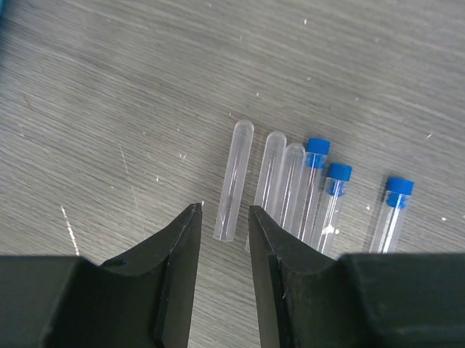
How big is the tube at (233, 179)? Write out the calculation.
Real size ≈ 8.0 cm
Endpoints: (222, 241), (245, 120)
Apparent size = √((245 - 222)² + (241 - 120)²) = 123 px
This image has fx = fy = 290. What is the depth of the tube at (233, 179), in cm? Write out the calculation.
Depth = focal length · real size / apparent size = 290 · 8.0 / 123 = 18.9 cm
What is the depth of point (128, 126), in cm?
19.2
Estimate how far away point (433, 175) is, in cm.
17.1
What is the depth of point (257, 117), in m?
0.182
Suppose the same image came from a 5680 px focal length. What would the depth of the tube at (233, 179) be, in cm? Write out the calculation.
Depth = focal length · real size / apparent size = 5680 · 8.0 / 123 = 369.4 cm
